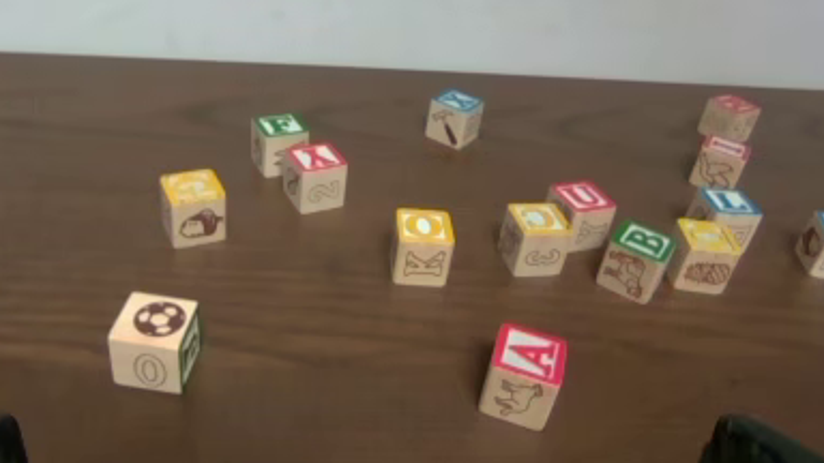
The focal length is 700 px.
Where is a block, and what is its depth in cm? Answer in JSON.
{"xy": [155, 333], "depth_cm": 28.8}
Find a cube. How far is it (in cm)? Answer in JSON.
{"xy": [194, 193], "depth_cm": 37.4}
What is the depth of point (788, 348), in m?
0.366
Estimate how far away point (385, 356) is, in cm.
33.2
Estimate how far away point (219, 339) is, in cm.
33.1
